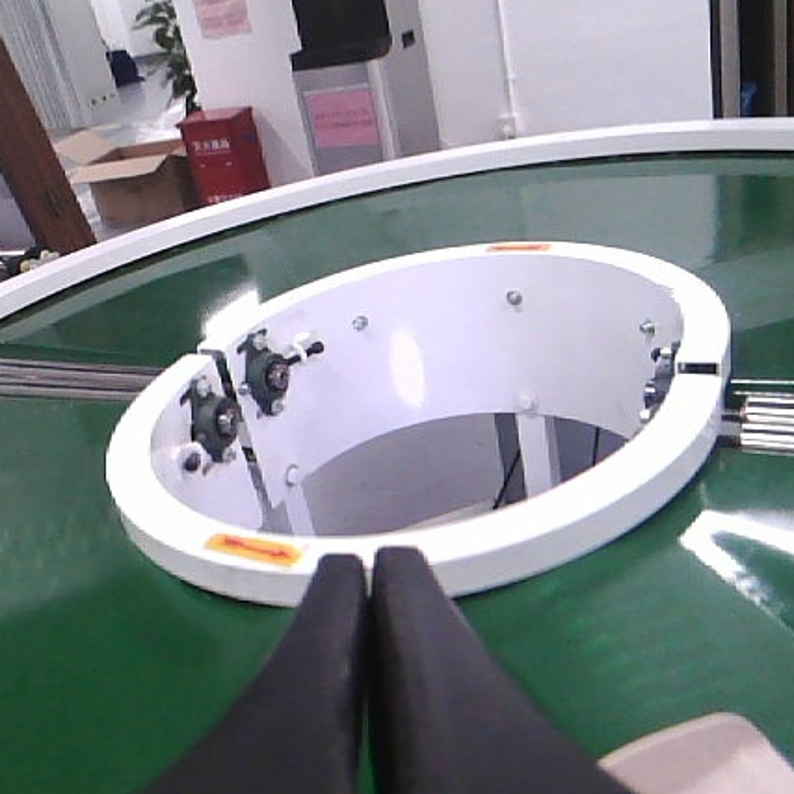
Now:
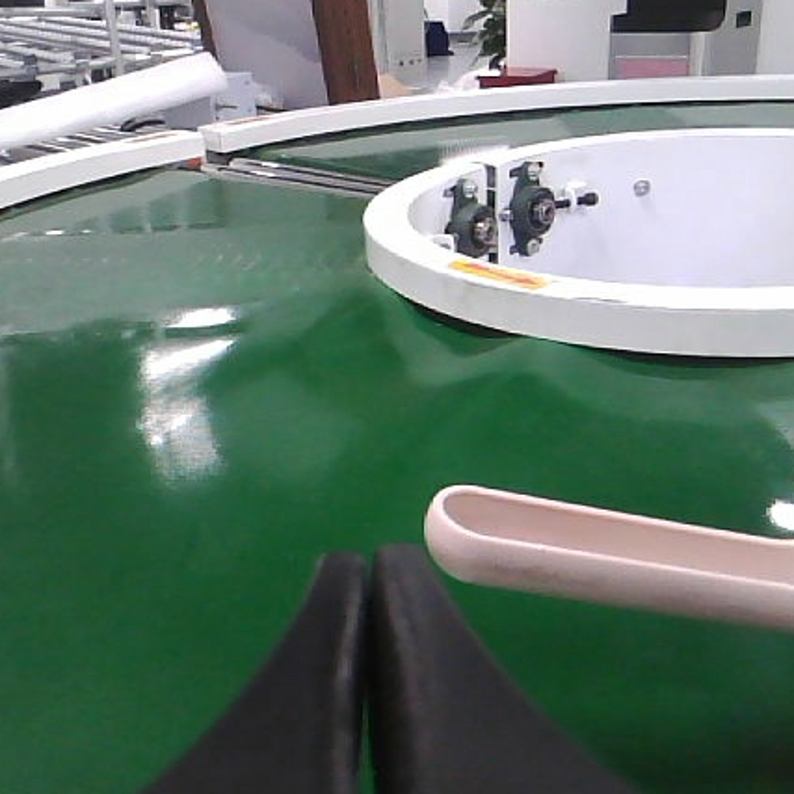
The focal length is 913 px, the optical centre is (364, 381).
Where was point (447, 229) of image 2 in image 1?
[192, 433]
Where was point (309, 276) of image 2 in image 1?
[66, 553]
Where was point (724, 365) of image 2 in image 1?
[469, 600]
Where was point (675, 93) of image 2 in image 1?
[368, 184]
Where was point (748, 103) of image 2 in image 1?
[431, 180]
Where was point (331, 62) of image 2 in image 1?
[24, 196]
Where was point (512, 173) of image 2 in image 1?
[239, 350]
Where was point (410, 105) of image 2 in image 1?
[119, 246]
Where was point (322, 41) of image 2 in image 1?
[9, 178]
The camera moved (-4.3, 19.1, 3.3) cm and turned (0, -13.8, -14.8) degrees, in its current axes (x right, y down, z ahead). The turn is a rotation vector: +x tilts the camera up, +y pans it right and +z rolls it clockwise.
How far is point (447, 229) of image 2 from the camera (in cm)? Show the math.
In image 1: (192, 433)
Lens distortion: small
Corrected for the turn = (192, 433) rotated by (0, 13.8, 14.8) degrees = (404, 415)
Shift in y = 415 − 229 = 186 px
Pixels from centre = 415 − 381 = 34 px
Depth = (focal length × move down − pixels from centre × move ahead) / shift = (913 × 19.1 − 34 × 3.3) / 186 = (17438.3 − 112.2) / 186 = 17326.1 / 186 = 93.2 cm
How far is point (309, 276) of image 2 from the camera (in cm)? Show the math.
In image 1: (66, 553)
Lens distortion: small
Corrected for the turn = (66, 553) rotated by (0, 13.8, 14.8) degrees = (262, 494)
Shift in y = 494 − 276 = 218 px
Pixels from centre = 494 − 381 = 113 px
Depth = (focal length × move down − pixels from centre × move ahead) / shift = (913 × 19.1 − 113 × 3.3) / 218 = (17438.3 − 372.9) / 218 = 17065.4 / 218 = 78.3 cm
